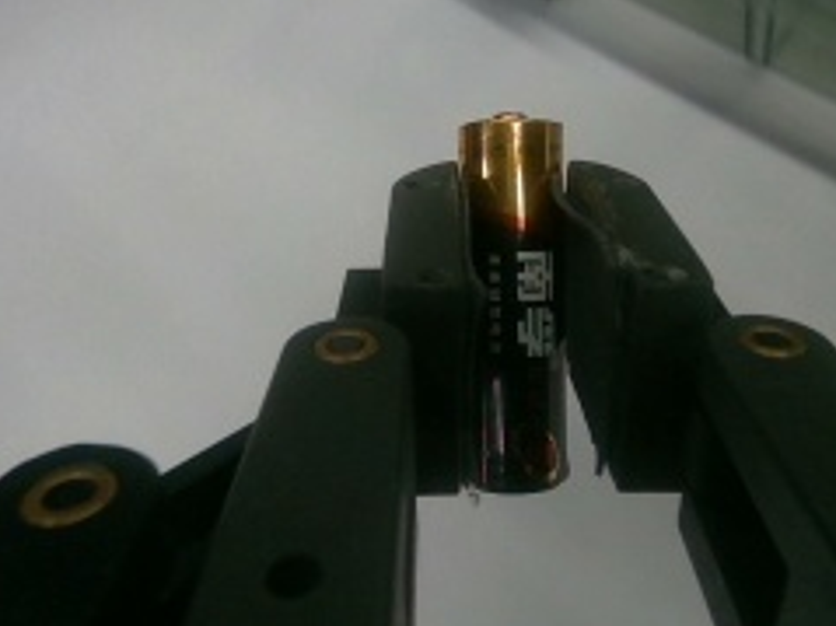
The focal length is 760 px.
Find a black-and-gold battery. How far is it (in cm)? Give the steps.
Pixel: (505, 145)
Edges: (510, 113), (515, 491)
Span in the image = √((515 - 510)² + (491 - 113)²) = 378 px
Real span ≈ 4.8 cm
Depth = focal length · real span / span in the image = 760 · 4.8 / 378 = 9.7 cm
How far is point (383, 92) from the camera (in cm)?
18.2
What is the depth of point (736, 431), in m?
0.067
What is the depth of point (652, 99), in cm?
16.0
